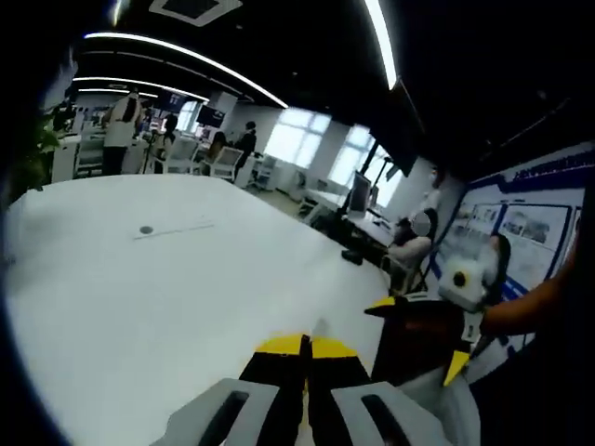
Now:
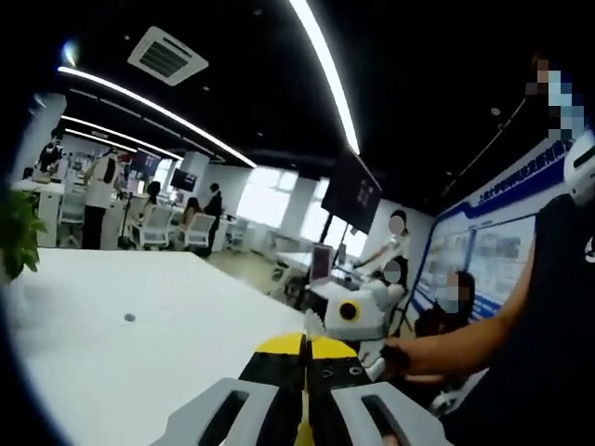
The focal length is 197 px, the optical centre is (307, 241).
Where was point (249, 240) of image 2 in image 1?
[276, 178]
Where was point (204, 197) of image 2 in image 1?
[231, 135]
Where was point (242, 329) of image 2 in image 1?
[275, 249]
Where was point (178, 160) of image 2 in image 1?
[204, 101]
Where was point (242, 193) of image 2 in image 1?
[271, 133]
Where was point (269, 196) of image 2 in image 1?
[299, 137]
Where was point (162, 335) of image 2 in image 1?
[180, 250]
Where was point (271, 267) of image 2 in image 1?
[298, 205]
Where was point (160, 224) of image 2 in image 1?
[184, 157]
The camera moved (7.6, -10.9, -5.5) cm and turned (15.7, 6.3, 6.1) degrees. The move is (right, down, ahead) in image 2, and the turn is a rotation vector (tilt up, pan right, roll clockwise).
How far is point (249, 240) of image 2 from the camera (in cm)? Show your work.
Match in image 1: (276, 178)
Lens distortion: small
Without the rotation = (276, 178) rotated by (-15.7, -6.3, -6.1) degrees = (252, 238)
Shift in x = 252 - 249 = 3 px, too small to triangulate
Depth ~ 486.7 cm
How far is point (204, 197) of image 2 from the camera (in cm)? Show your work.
Match in image 1: (231, 135)
Lens distortion: too large to triangulate
Depth ~ 568.7 cm
